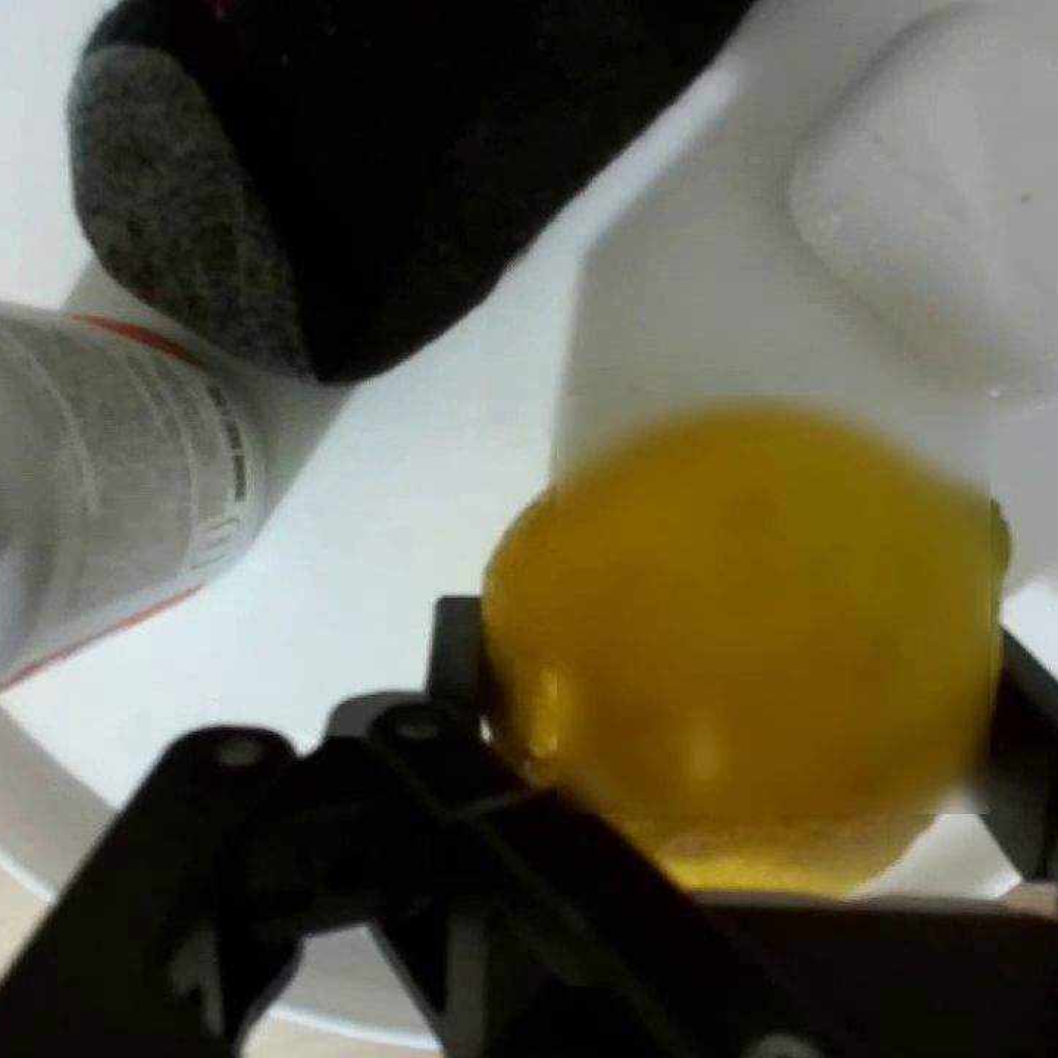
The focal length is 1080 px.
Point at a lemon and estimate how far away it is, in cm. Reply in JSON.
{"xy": [748, 587], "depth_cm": 13.3}
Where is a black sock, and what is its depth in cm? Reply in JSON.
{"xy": [410, 160], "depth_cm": 16.8}
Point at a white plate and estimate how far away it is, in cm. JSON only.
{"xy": [426, 485], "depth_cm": 19.5}
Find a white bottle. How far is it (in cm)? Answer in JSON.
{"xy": [88, 470], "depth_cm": 12.4}
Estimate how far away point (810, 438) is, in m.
0.143
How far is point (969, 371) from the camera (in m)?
0.178
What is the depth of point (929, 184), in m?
0.167
